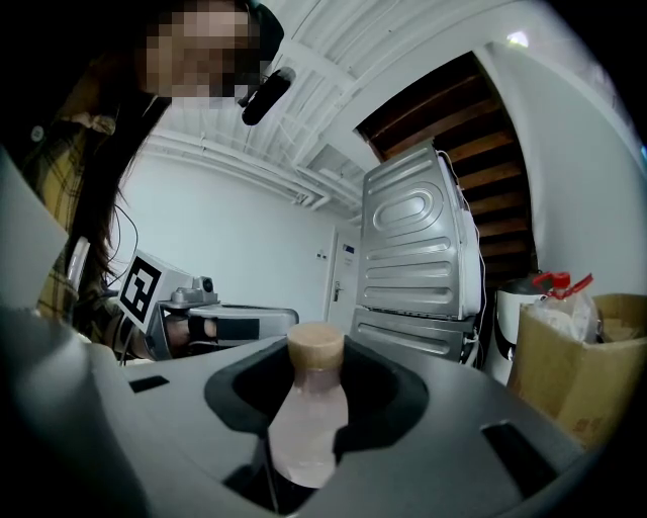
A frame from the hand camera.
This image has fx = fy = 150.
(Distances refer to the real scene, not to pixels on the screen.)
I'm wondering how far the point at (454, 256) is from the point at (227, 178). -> 2.38 metres
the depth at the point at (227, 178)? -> 1.70 metres
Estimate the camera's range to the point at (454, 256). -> 0.43 metres
